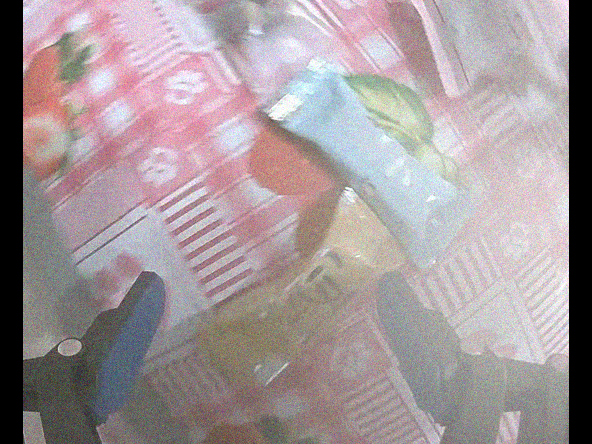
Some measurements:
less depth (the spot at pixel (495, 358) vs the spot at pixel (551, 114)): the spot at pixel (495, 358)
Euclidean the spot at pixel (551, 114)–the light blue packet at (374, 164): 122 millimeters
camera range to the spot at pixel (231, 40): 162 millimeters
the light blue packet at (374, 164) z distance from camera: 150 millimeters
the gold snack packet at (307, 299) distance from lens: 153 millimeters
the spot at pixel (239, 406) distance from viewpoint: 162 millimeters
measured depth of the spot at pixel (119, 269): 163 millimeters
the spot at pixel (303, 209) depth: 161 millimeters
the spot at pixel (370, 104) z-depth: 160 millimeters
